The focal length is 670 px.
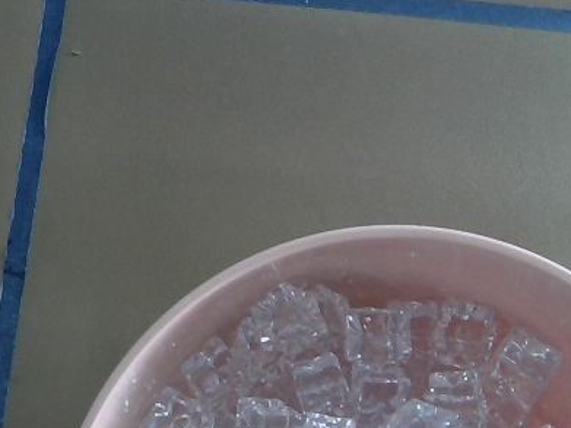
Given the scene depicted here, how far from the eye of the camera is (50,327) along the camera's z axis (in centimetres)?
29.2

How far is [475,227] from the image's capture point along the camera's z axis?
30.8 centimetres

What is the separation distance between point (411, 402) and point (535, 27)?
0.180m

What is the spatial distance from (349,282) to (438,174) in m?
0.089

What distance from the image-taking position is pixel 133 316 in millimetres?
295

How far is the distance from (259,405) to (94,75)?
16.4 cm

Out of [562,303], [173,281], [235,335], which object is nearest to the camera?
[562,303]

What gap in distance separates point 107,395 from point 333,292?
9.3cm

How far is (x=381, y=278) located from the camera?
9.53 inches

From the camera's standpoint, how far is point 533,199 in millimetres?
310

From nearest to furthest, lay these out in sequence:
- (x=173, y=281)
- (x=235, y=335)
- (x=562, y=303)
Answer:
(x=562, y=303), (x=235, y=335), (x=173, y=281)

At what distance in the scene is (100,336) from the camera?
29.3 centimetres

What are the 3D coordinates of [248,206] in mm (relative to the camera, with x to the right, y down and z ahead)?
(-16, -3, 302)

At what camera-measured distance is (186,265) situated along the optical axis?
0.298 meters

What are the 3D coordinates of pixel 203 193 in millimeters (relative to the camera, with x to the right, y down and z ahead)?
(-37, -9, 301)

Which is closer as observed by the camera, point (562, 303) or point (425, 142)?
point (562, 303)

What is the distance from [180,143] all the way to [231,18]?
0.206 ft

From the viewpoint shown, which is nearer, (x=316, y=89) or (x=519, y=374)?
(x=519, y=374)

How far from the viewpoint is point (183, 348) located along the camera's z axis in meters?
0.232

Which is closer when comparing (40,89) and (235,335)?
(235,335)

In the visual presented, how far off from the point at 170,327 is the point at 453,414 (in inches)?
4.54

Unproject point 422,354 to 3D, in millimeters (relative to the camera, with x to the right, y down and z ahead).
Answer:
(51, 52, 258)

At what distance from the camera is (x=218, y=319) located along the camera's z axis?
23.6cm
